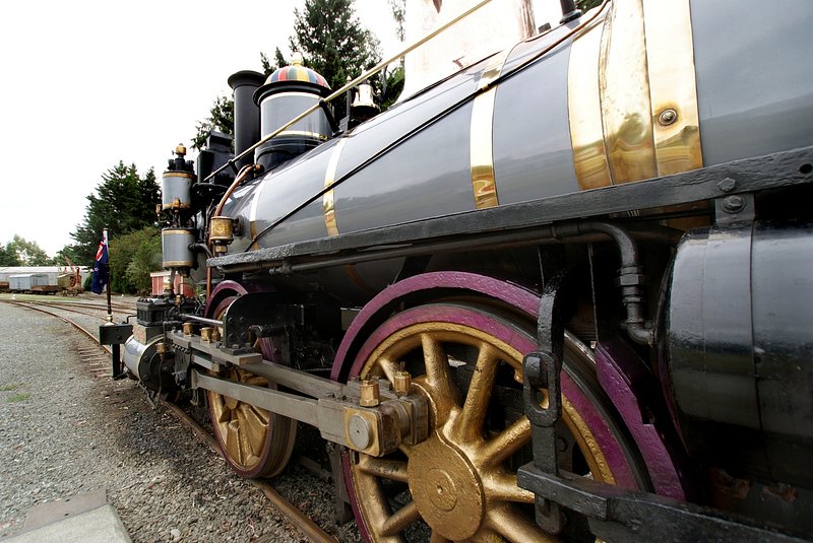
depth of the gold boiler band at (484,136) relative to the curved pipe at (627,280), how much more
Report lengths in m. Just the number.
0.46
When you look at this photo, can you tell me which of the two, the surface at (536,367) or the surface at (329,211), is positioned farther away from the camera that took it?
surface at (329,211)
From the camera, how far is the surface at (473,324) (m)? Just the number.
1.91
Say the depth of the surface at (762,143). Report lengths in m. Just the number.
1.33
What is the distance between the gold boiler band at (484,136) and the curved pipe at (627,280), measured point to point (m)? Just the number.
0.78
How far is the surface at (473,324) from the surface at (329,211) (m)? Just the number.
1.12
